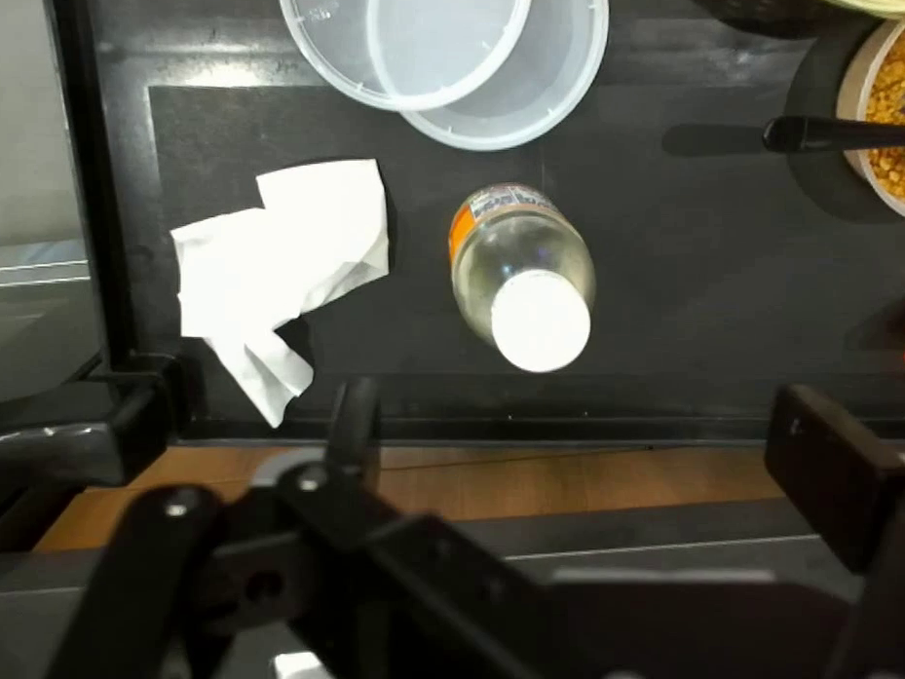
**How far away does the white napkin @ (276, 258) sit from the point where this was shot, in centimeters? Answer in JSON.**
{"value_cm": 38.2}

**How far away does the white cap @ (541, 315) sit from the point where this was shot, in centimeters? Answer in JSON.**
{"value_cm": 25.1}

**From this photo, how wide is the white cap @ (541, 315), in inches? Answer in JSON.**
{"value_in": 1.4}

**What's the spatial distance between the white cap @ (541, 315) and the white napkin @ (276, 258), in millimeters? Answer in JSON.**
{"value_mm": 184}

